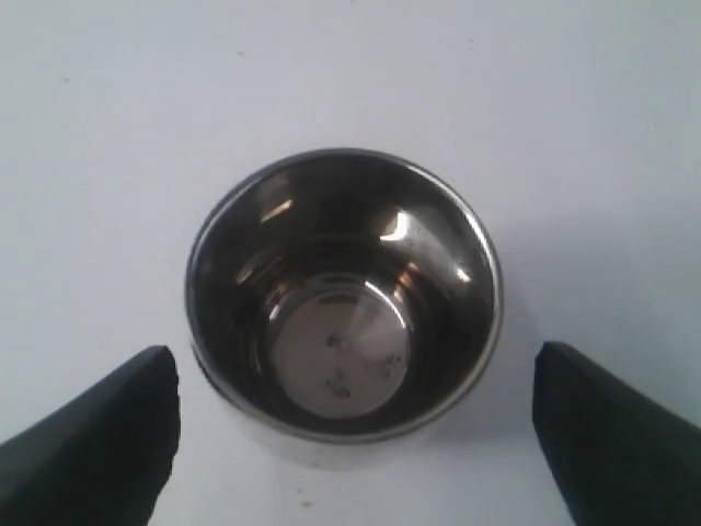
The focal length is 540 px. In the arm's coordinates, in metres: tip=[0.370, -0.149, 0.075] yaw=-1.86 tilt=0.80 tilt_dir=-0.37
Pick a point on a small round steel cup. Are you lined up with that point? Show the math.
Small round steel cup: at (345, 220)
Going straight down, the gripper lands at: (340, 411)
Offset right in the image ~ -0.002 m
Offset up in the image ~ 0.048 m
Image right, in the arm's axes = (cos(yaw), sin(yaw)) = (cos(-1.86), sin(-1.86)) = (-0.285, -0.958)
Image up, in the arm's axes = (-sin(yaw), cos(yaw)) = (0.958, -0.285)
Move = offset right * image right + offset up * image up = -0.002 * (-0.285, -0.958) + 0.048 * (0.958, -0.285) = (0.047, -0.012) m
Target = tip + move = (0.370, -0.149) + (0.047, -0.012) = (0.417, -0.161) m
Distance to move = sqrt(0.047**2 + (-0.012)**2) = 0.049 m
Lined up (within 0.02 m)? 0.049 >= 0.02, so no
